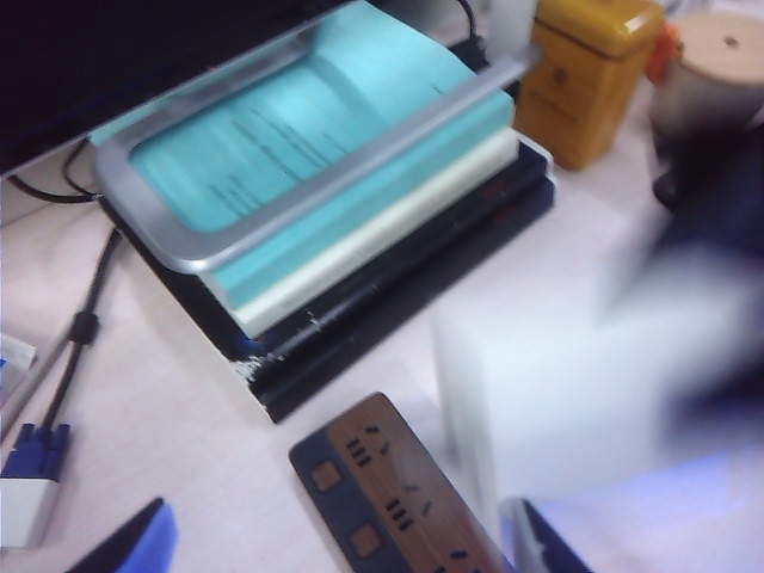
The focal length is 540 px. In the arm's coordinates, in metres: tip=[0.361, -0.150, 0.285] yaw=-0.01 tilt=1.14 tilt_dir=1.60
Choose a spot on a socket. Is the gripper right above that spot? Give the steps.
Socket: pixel (396, 516)
Spot straight below the gripper: below the image
Offset right in the image ≈ -0.009 m
Offset up in the image ≈ 0.053 m
Image right, in the arm's axes = (cos(yaw), sin(yaw)) = (cos(-0.01), sin(-0.01)) = (1.000, -0.010)
Image up, in the arm's axes = (-sin(yaw), cos(yaw)) = (0.010, 1.000)
Move = offset right · image right + offset up · image up = -0.009 · (1.000, -0.010) + 0.053 · (0.010, 1.000) = (-0.008, 0.053) m
New position = tip + move = (0.361, -0.150) + (-0.008, 0.053) = (0.353, -0.097) m
Length of the move = √((-0.008)² + 0.053²) = 0.054 m
Lined up (within 0.02 m)? 0.054 ≥ 0.02, so no
